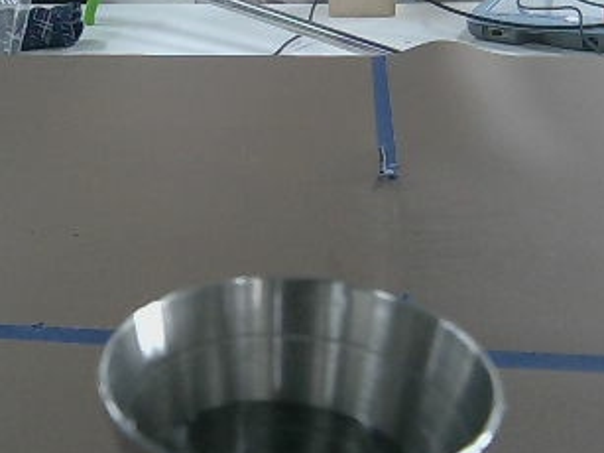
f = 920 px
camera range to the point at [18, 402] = 31 cm
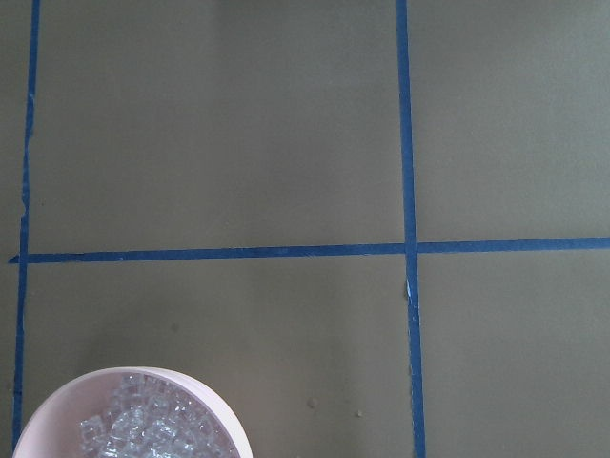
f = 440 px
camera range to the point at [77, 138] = 47 cm
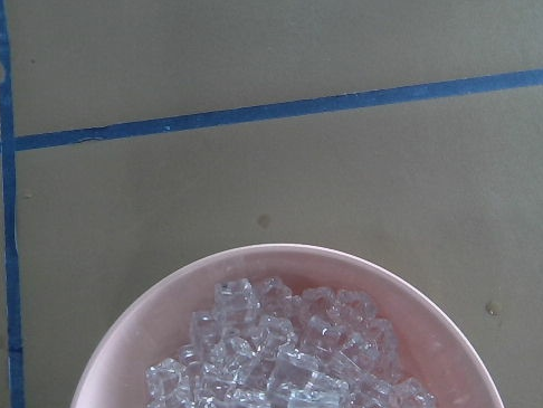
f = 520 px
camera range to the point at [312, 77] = 35 cm
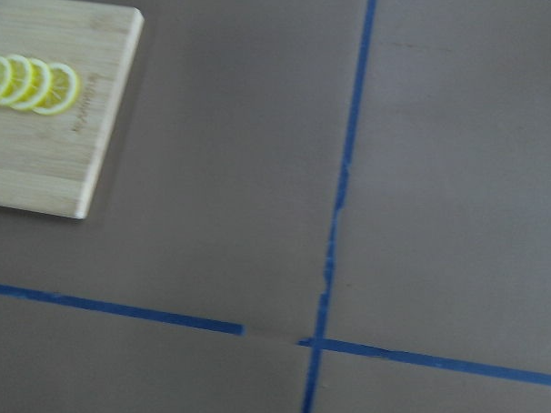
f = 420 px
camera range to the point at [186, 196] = 44 cm
